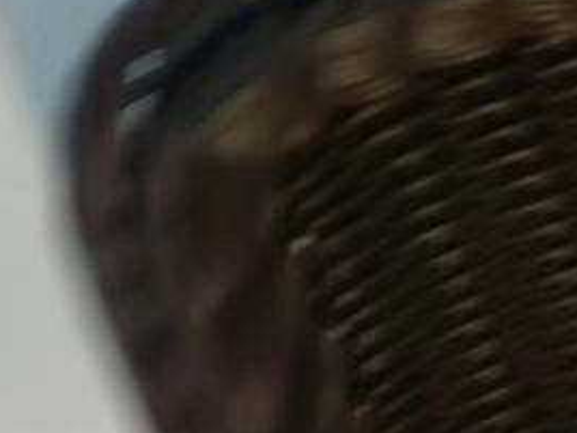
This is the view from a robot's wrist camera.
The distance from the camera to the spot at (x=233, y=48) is 204 millimetres.
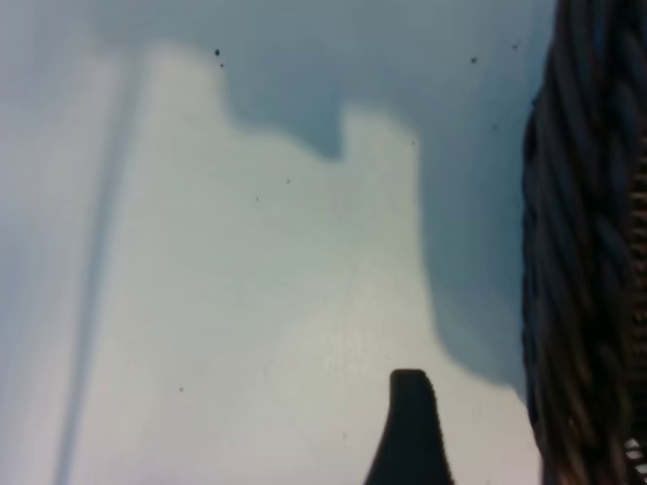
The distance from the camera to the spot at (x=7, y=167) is 167 millimetres.
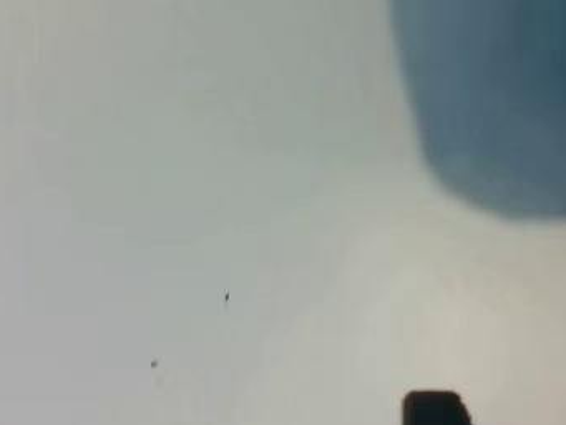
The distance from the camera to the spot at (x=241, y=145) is 187 millimetres.
